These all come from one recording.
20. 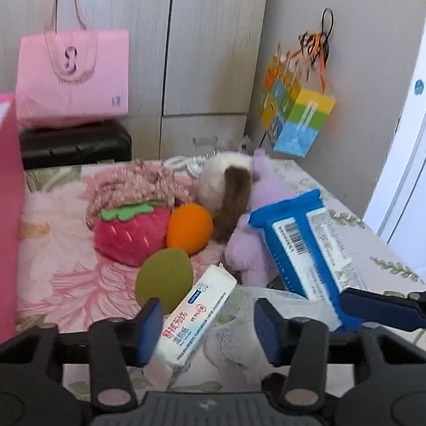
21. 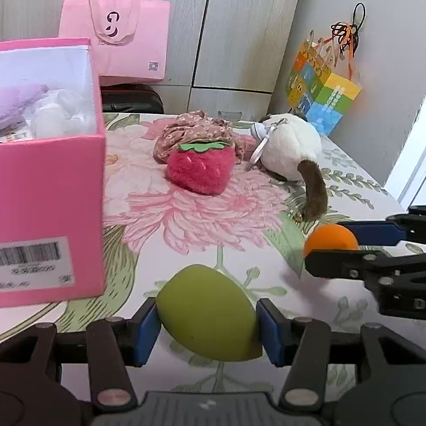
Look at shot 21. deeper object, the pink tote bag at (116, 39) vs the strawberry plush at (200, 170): pink tote bag
